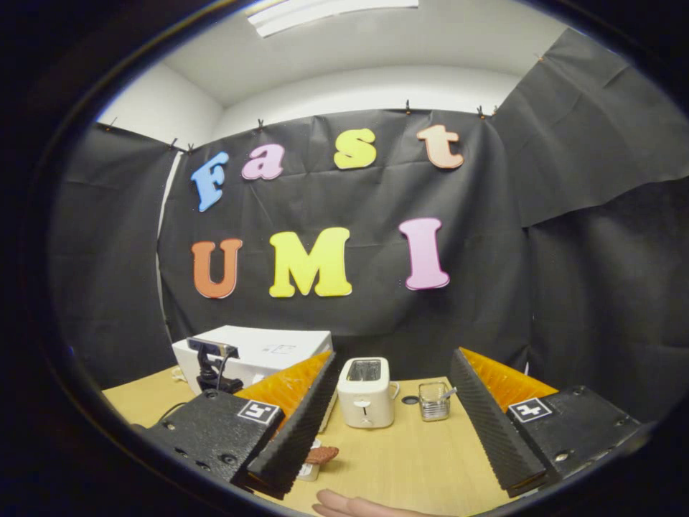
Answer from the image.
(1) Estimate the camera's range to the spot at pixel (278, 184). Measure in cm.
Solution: roughly 100.7cm
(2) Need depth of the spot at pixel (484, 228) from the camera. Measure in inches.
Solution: roughly 31.3in
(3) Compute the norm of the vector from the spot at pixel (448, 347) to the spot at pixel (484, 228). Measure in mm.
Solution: roughly 570mm
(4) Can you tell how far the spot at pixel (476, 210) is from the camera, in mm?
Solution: roughly 813mm
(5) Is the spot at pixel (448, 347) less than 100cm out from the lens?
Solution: yes
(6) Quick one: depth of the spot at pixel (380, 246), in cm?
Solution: roughly 89.4cm
